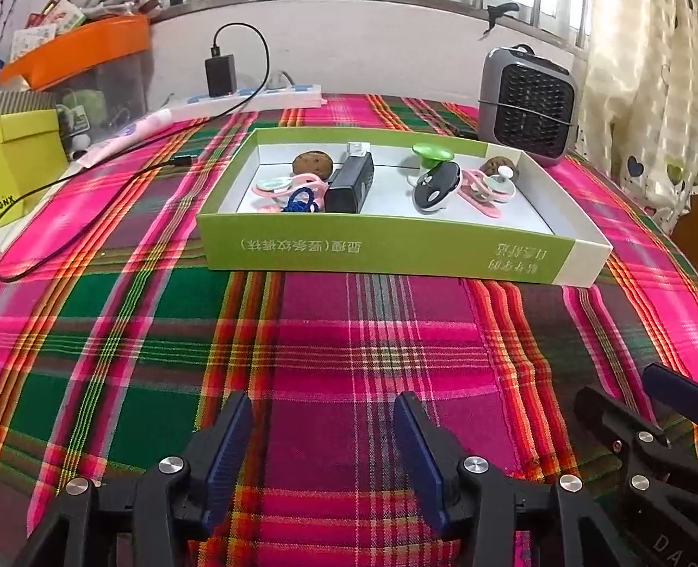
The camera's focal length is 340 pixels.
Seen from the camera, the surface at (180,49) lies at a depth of 479 mm.
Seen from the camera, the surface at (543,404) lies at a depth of 125 mm.
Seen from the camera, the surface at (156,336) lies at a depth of 141 mm.
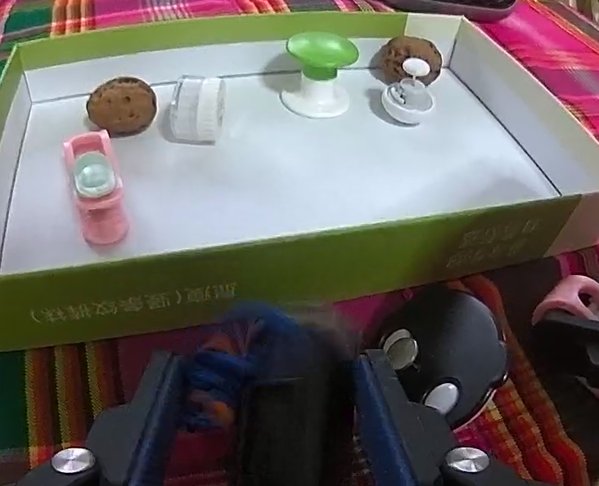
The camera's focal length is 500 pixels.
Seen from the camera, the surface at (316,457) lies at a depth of 106 mm.
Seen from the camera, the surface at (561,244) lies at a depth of 181 mm.
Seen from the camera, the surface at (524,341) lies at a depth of 161 mm.
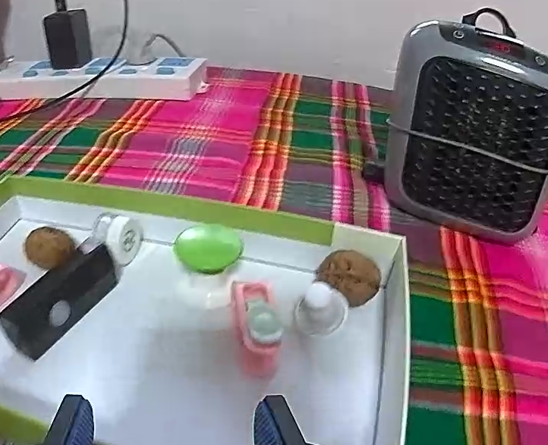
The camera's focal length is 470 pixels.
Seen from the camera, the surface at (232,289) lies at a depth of 234 mm.
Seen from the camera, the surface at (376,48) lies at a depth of 578 mm.
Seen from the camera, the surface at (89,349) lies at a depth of 201 mm.
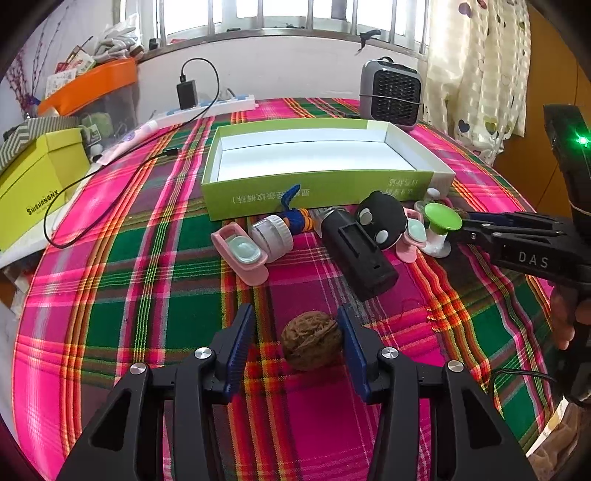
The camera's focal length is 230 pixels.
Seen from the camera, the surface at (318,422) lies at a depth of 87 mm.
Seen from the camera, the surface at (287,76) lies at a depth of 515 mm.
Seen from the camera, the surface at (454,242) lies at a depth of 167 mm.
